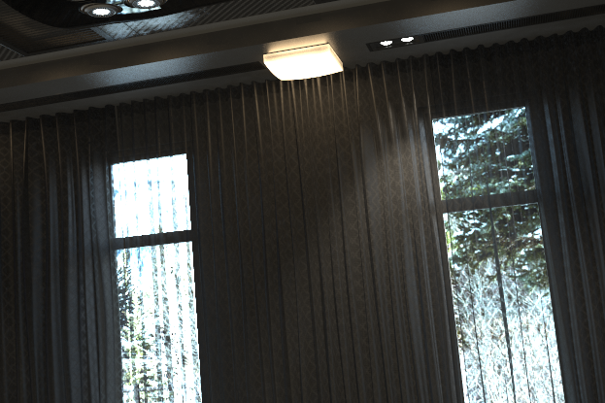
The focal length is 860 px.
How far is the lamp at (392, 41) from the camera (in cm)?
636.2
